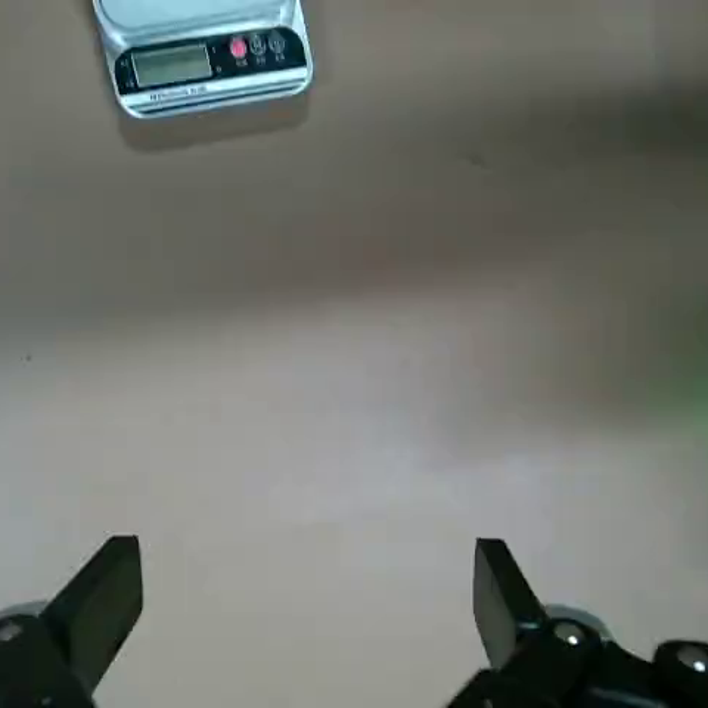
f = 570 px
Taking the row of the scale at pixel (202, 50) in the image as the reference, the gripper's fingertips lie below it.
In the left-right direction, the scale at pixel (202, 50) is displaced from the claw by 9.9 centimetres to the left.
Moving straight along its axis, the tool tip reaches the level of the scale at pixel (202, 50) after 29.5 centimetres.
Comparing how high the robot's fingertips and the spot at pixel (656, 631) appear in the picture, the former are higher.
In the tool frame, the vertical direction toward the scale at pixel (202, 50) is up.
